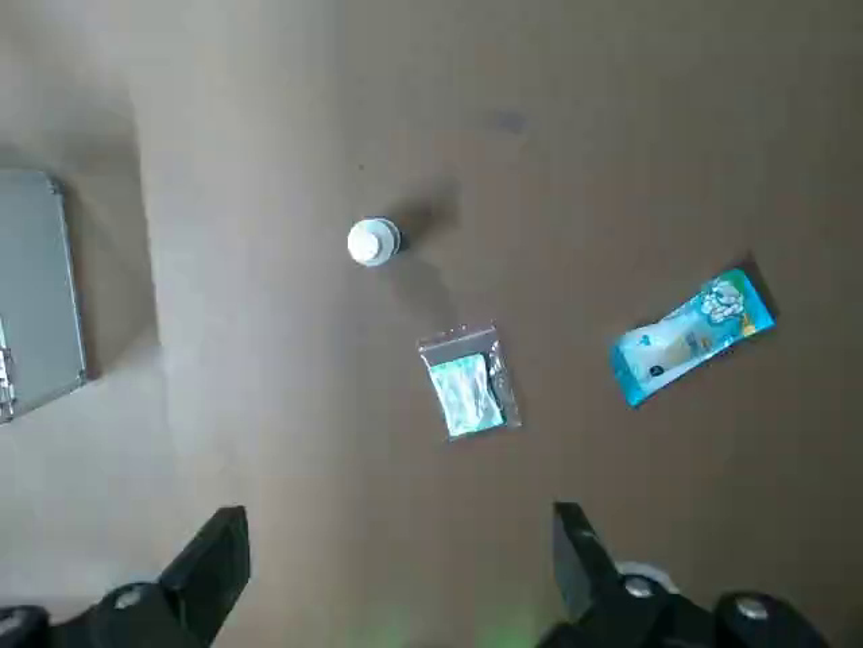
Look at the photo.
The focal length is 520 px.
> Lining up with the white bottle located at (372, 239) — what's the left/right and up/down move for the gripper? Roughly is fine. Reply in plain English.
Lining the jaws up with the white bottle located at (372, 239) requires a translation of 5 cm to the left and 10 cm up.
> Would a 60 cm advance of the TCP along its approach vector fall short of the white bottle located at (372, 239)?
No.
